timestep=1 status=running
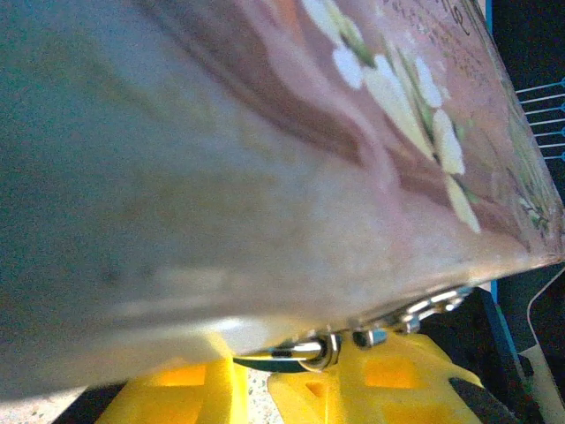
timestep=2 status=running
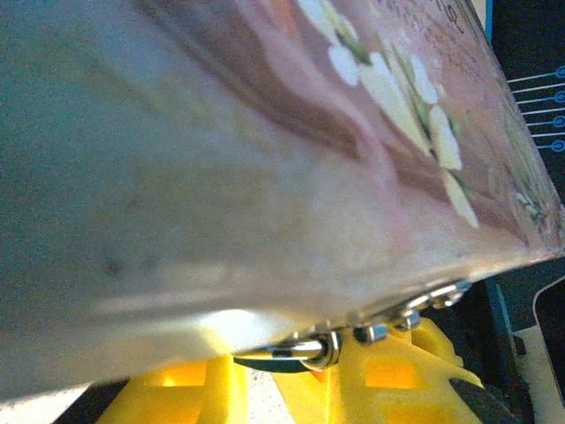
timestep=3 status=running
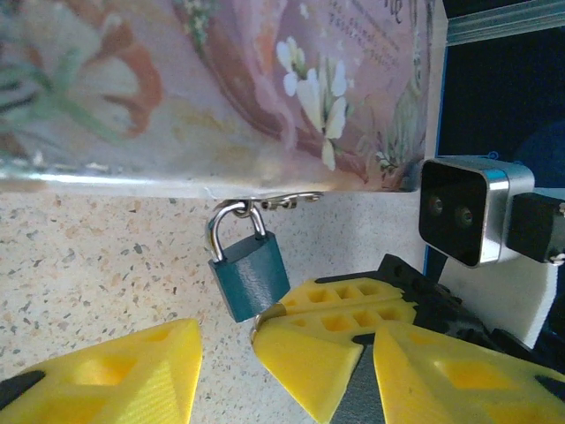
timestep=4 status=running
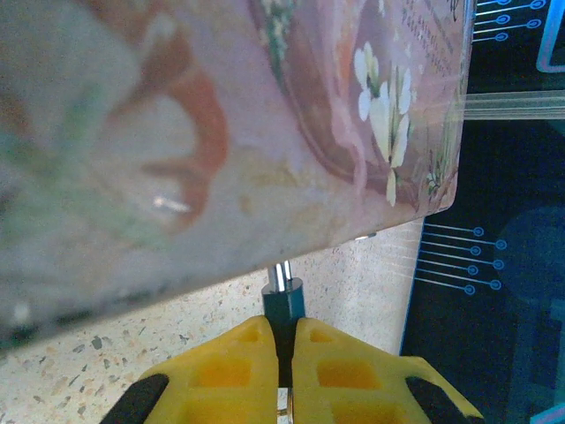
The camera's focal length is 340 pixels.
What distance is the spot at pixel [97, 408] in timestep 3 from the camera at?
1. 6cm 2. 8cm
1
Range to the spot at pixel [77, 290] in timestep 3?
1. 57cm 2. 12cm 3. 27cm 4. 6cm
2
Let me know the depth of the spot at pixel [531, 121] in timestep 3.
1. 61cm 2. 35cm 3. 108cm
1
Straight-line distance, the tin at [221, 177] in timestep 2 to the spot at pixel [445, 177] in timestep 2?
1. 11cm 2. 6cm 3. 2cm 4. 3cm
2
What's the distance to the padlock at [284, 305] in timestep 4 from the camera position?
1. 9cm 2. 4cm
1
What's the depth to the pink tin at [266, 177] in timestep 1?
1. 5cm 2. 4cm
1
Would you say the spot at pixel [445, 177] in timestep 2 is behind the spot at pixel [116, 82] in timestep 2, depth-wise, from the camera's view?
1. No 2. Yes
2
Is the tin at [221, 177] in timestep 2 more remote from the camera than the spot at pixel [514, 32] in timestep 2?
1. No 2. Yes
1
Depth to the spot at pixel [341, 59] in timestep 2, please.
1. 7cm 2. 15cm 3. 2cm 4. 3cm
1
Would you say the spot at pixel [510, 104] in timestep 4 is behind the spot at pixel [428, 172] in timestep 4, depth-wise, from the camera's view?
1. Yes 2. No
1
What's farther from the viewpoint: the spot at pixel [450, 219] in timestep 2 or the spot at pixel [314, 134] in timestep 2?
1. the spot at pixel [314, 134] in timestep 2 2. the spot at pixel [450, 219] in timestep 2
2
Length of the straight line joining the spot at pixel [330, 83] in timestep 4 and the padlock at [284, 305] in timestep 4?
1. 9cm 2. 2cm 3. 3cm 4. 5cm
4
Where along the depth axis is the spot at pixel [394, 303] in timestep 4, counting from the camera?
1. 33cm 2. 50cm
2
